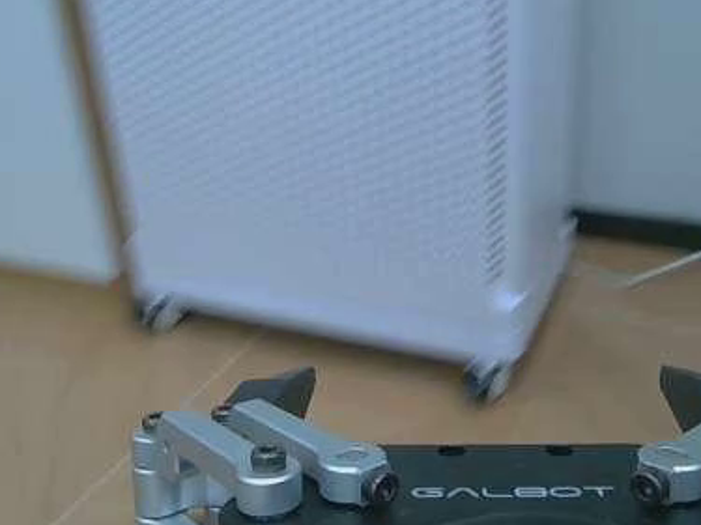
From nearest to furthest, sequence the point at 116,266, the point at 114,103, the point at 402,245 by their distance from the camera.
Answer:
the point at 402,245, the point at 114,103, the point at 116,266

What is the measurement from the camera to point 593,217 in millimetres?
1148

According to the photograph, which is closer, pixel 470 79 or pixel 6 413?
pixel 470 79

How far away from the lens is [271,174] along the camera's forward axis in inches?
33.16

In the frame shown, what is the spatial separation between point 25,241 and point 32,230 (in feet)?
0.096

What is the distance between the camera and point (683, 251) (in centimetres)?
109.1

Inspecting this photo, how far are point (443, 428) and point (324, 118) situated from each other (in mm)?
357

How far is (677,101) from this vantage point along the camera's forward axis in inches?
39.86

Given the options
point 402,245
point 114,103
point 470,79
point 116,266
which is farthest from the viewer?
point 116,266

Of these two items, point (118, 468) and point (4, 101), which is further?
point (4, 101)

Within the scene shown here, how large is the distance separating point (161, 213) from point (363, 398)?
0.337 m

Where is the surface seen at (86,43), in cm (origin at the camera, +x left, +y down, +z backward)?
(30.8, -25.9, -90.0)

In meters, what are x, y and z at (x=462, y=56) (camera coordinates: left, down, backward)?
(-0.106, -0.195, -0.683)

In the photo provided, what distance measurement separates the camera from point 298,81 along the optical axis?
773 millimetres

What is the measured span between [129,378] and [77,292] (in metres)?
0.233

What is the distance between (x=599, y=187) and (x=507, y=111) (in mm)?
499

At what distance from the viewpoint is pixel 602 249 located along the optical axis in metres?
1.135

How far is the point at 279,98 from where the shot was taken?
2.602 feet

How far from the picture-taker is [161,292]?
1007 mm

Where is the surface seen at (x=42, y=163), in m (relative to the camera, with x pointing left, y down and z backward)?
(0.392, -0.129, -0.997)

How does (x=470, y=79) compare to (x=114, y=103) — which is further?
(x=114, y=103)

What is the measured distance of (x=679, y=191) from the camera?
1.070m

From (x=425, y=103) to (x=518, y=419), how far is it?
0.361 metres
